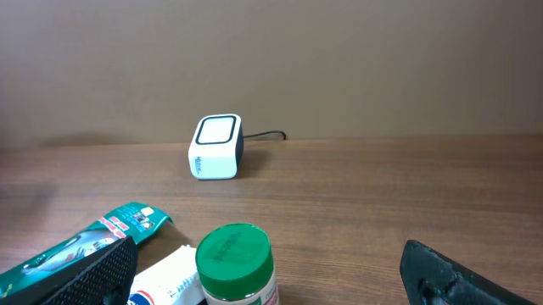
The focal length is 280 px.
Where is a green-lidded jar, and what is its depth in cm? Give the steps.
Location: (234, 257)
Opposite edges: (198, 271), (274, 261)
Apparent span = √((274 - 198)² + (271 - 261)²) = 77 px
Real span ≈ 6.2 cm
Distance from the camera = focal length × real span / apparent span = 280 × 6.2 / 77 = 22.5 cm
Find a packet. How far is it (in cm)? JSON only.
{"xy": [137, 219], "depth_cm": 37.0}
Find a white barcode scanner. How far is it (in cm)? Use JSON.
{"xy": [215, 149], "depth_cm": 49.7}
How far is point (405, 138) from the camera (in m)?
0.581
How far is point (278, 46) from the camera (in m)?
0.551
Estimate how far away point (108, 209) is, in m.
0.466
